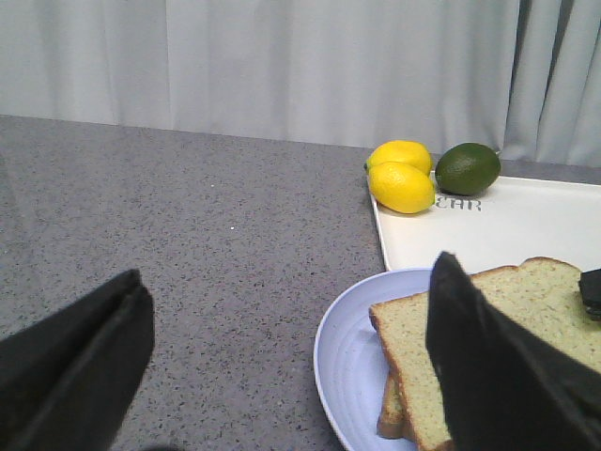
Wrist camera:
Prompt: Is it the dark green lime or the plate that's closer to the camera?
Response: plate

Prompt: Can you tell whether the dark green lime is broader than 20cm?
Response: Nope.

Prompt: What's the depth to the tray? Report lengths in centimetres. A rough figure will do.
Response: 53

